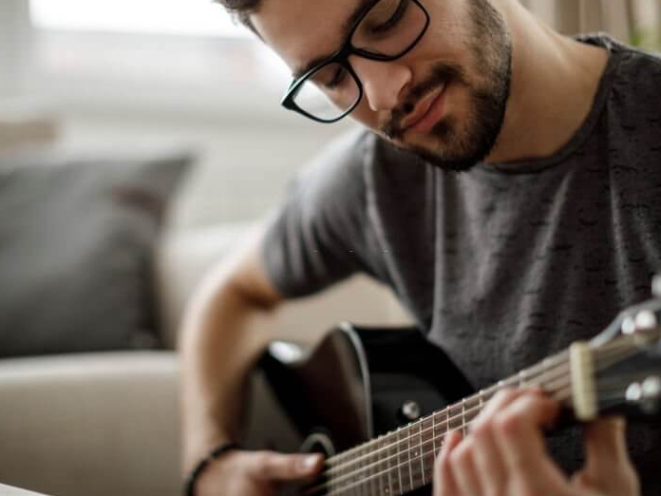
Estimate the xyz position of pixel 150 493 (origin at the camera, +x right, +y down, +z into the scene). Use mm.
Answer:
(-269, 367, 1330)

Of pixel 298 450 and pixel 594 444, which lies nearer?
pixel 594 444

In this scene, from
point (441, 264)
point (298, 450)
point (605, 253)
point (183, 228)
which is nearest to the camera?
point (605, 253)

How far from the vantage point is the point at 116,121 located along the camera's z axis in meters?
2.67

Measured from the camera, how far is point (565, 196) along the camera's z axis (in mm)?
929

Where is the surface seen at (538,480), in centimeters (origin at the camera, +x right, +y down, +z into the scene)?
(14, 16, 61)

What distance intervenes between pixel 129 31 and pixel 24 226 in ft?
3.89

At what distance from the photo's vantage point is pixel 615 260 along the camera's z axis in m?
0.90

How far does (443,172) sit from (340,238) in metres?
0.25

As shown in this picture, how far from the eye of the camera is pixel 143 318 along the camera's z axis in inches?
69.1

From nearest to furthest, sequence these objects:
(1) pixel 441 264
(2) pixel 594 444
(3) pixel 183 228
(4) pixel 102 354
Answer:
1. (2) pixel 594 444
2. (1) pixel 441 264
3. (4) pixel 102 354
4. (3) pixel 183 228

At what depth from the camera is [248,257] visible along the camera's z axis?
146 centimetres

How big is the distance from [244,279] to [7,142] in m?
0.89

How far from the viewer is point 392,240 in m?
1.15

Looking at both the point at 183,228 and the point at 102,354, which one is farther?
the point at 183,228

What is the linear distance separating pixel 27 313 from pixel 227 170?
110cm

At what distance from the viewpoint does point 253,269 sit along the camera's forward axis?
145 centimetres

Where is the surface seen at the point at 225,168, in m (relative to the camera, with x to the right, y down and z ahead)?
(-0.32, -0.24, 2.70)

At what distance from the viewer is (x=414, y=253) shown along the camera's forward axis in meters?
1.15

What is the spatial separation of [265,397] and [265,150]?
57.1 inches

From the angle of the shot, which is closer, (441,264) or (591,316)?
(591,316)

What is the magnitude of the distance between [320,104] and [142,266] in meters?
0.93

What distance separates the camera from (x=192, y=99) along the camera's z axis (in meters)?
2.73
